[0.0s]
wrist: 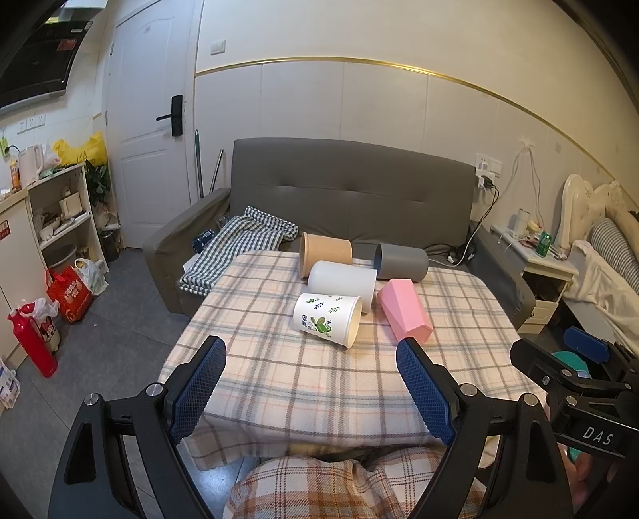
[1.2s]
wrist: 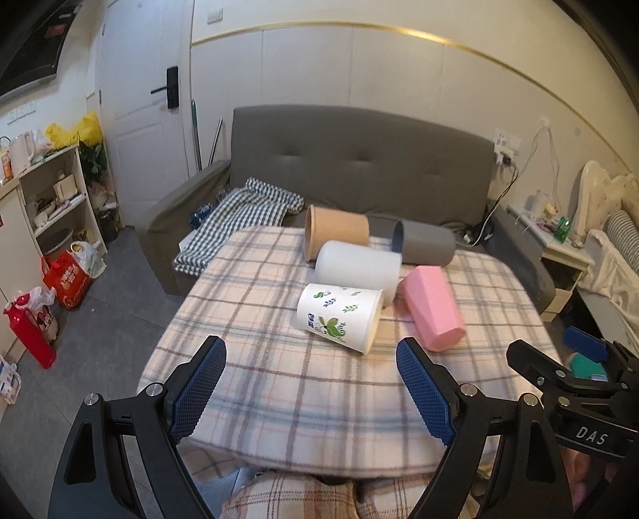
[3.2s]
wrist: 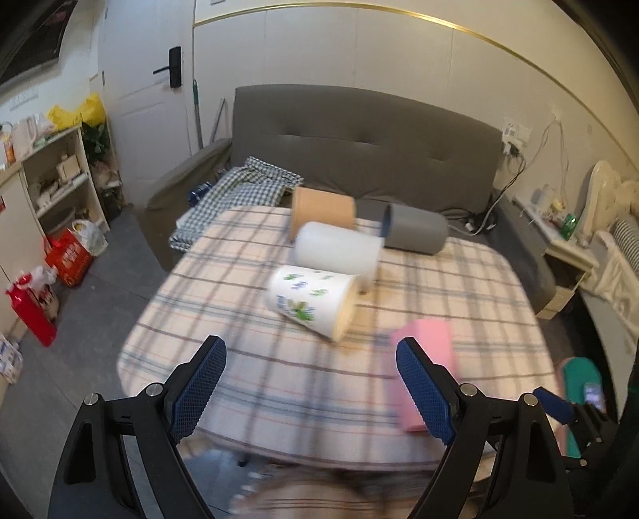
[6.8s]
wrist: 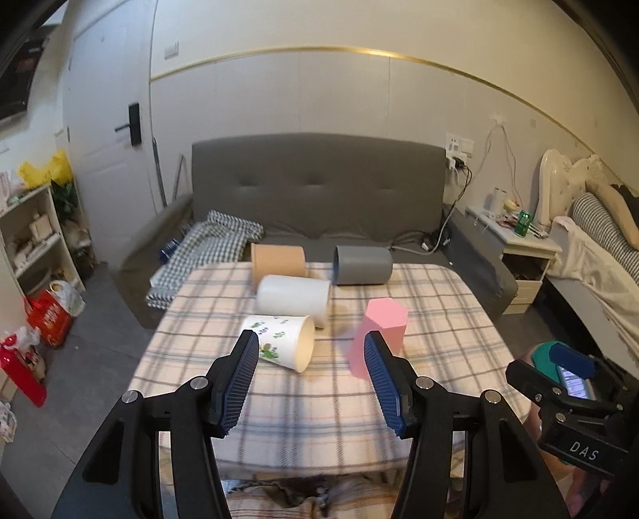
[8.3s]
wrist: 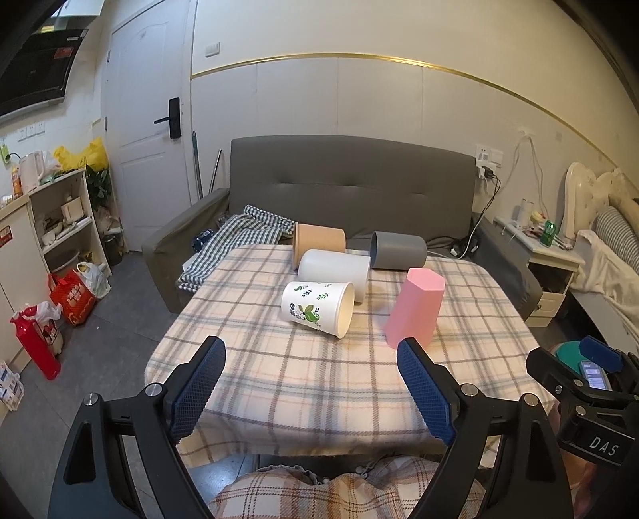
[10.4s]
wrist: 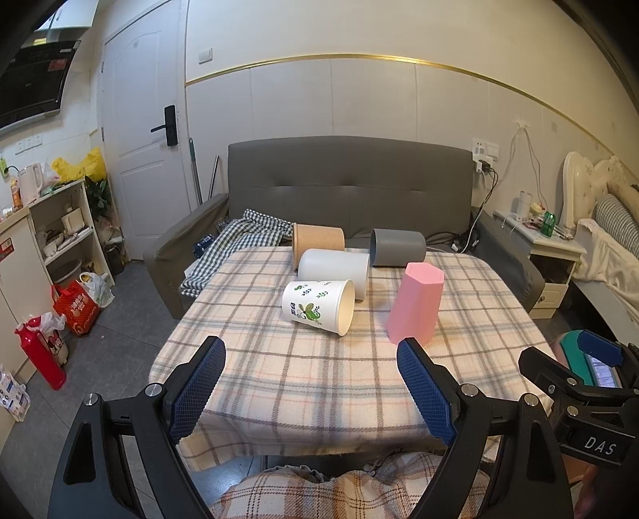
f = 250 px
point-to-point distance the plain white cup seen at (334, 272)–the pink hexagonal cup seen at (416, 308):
13.1 cm
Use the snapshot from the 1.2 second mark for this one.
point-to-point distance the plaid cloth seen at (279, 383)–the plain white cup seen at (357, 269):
15.5 cm
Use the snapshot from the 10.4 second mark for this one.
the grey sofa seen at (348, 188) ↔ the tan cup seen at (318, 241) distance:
69.4 cm
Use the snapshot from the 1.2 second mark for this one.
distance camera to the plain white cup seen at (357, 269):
28.7 cm
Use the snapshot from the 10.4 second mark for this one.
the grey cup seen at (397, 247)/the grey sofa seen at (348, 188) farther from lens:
the grey sofa
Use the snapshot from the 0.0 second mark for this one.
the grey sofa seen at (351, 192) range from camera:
102.5 cm
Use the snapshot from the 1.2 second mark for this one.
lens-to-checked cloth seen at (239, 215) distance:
82.5 cm
